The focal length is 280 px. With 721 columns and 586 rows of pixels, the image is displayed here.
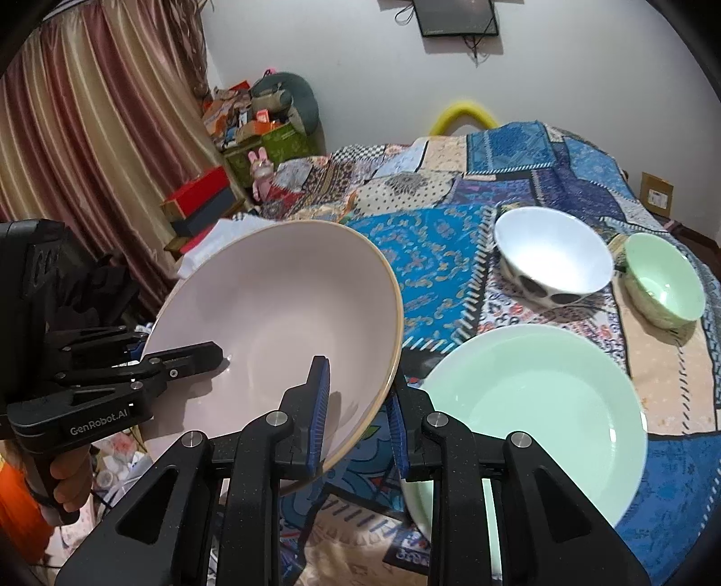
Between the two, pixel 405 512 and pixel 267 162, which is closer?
pixel 405 512

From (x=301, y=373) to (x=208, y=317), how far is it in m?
0.08

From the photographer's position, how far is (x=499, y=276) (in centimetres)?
27.9

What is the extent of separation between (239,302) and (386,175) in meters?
0.63

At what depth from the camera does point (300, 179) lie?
97.4 centimetres

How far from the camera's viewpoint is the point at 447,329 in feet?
0.82

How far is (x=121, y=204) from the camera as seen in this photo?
106.5cm

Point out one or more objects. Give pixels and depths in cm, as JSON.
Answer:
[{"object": "green plate", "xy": [536, 406], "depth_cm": 17.1}]

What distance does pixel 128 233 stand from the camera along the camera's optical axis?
3.777 feet

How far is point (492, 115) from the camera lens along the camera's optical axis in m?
1.10

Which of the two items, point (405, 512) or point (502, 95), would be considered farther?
point (502, 95)

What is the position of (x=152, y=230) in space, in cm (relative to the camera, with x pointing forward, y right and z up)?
(124.6, -112.9, 39.0)

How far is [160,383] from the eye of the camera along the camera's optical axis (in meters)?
0.12

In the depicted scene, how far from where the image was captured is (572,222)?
250 mm

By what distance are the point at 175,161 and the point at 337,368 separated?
1.77m

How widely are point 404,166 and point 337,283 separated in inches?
26.61

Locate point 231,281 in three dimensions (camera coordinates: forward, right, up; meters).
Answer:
(0.177, -0.082, 0.013)

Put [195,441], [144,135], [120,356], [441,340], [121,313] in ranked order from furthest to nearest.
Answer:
[144,135] > [121,313] > [441,340] > [120,356] > [195,441]
